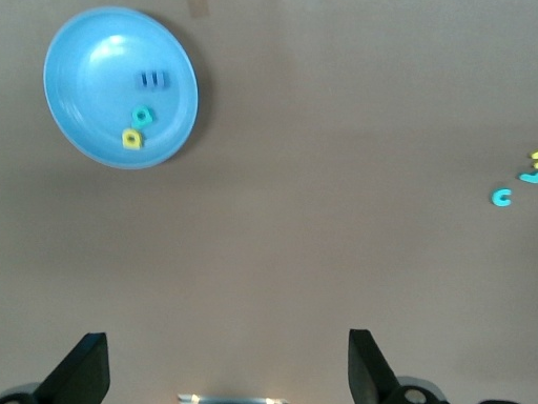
Q: Suppose you drive the end effector forward by 90 cm. Would you still come up short of the blue plate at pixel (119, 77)?
A: no
Q: which direction should the robot hand go, and how much, to face the blue plate straight on
In centimeters, please.
A: 16.7 cm left, 16.8 cm up
